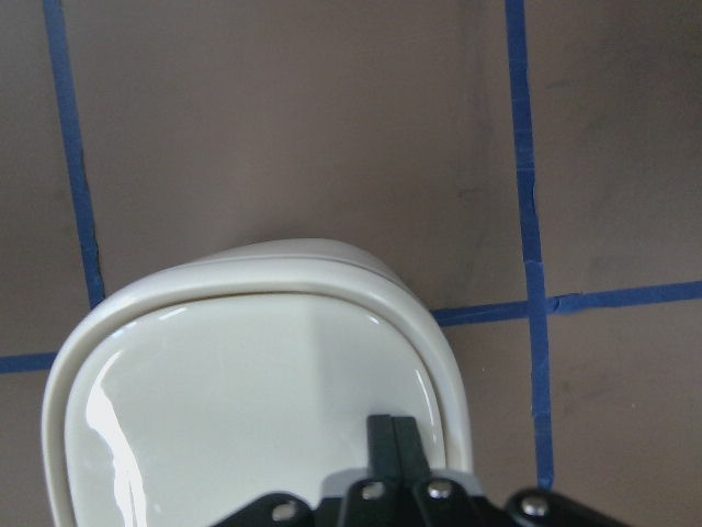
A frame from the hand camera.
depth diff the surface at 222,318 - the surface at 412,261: -0.133 metres
